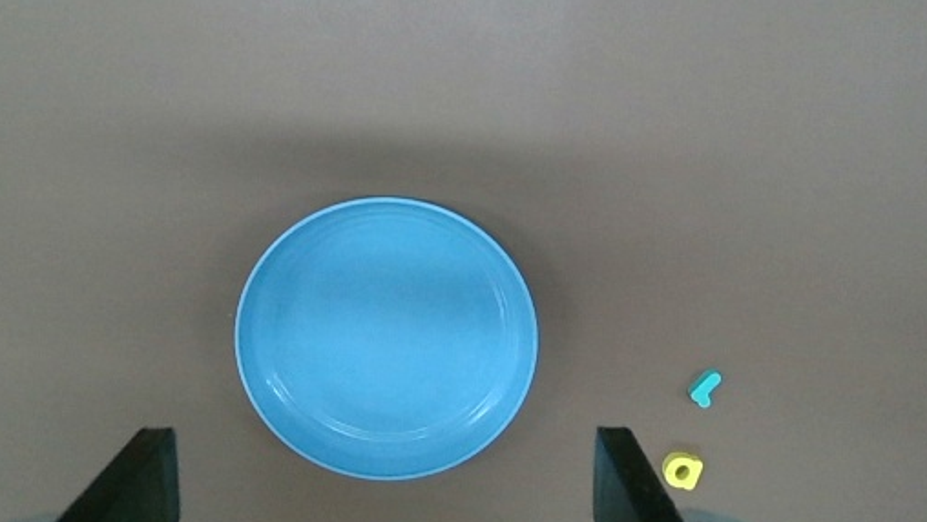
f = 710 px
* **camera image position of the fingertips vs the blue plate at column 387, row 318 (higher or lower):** lower
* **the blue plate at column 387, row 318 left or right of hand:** left
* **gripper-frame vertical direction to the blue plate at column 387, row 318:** down
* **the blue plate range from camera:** 0.482 meters
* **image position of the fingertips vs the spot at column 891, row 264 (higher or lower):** lower
